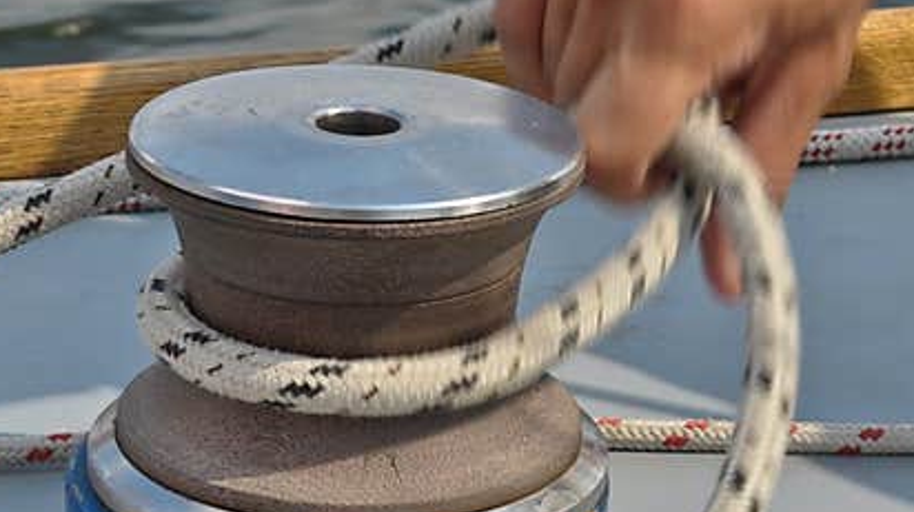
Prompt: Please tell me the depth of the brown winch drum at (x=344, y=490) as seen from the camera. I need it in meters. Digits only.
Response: 0.831

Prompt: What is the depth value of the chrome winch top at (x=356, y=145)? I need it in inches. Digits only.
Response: 32.4

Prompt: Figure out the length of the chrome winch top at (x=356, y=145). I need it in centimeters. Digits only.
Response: 9.8

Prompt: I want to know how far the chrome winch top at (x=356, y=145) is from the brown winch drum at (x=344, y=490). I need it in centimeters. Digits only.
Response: 7.6

